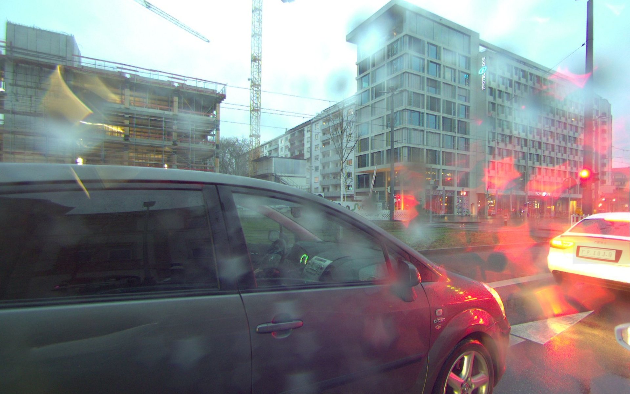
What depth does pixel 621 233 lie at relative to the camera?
16.2ft

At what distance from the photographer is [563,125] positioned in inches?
3098

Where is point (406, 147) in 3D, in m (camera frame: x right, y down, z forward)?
(15.26, -8.64, 55.60)

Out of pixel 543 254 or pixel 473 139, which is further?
pixel 473 139

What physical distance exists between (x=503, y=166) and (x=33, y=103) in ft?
249

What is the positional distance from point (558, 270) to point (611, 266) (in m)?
0.69

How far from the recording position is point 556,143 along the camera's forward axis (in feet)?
256

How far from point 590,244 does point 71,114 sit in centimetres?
4396

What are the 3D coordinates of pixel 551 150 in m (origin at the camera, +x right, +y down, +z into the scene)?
(54.98, -11.07, 76.02)

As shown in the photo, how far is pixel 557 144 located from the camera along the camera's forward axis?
77876mm

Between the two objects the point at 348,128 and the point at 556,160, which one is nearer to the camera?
the point at 348,128

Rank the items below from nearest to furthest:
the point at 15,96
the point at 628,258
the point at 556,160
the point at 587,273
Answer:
the point at 628,258, the point at 587,273, the point at 15,96, the point at 556,160

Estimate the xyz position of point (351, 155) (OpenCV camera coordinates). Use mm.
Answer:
(8096, -9907, 75833)

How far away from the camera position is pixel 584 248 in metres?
5.24

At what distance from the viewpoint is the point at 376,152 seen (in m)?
61.3

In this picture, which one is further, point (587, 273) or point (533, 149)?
point (533, 149)

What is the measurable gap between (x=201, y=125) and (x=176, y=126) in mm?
3733

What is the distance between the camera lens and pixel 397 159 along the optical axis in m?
56.2

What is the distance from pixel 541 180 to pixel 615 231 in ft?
276

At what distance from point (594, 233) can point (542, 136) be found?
84786 millimetres

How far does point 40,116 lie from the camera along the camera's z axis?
115 feet

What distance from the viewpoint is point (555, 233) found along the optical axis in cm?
570

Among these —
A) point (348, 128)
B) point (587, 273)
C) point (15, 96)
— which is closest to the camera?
point (587, 273)
